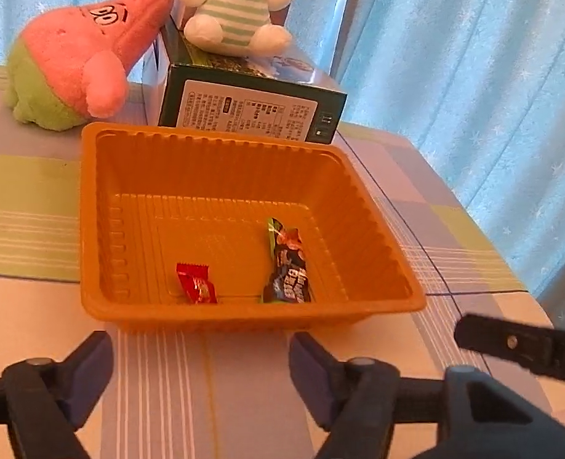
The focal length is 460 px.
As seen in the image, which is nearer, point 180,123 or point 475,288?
point 180,123

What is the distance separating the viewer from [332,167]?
0.480m

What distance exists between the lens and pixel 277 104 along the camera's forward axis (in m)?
0.482

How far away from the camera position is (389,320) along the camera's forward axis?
0.429 meters

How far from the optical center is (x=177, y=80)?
16.94 inches

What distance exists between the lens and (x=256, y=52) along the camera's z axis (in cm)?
46.0

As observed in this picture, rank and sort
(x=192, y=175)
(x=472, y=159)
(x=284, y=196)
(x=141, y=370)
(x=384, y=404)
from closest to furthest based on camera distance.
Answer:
(x=384, y=404), (x=141, y=370), (x=192, y=175), (x=284, y=196), (x=472, y=159)

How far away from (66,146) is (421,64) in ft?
2.099

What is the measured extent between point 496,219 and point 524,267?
15.1cm

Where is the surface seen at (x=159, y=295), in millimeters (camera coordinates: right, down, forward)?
(-96, 52, 350)

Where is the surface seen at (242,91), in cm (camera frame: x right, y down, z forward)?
(-3.8, -14.3, 46.0)

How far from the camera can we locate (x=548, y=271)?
1.006 m

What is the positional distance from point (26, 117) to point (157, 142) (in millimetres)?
195

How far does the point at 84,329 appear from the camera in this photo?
0.305m

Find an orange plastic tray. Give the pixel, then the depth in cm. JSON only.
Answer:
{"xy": [152, 160], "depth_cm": 41.1}

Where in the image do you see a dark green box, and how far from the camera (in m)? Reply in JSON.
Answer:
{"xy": [251, 111], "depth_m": 0.477}

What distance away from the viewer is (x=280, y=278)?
1.278ft

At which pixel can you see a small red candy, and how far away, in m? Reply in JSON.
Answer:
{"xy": [196, 283], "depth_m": 0.354}

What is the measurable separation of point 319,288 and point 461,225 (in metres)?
0.308

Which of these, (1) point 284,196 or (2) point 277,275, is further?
(1) point 284,196
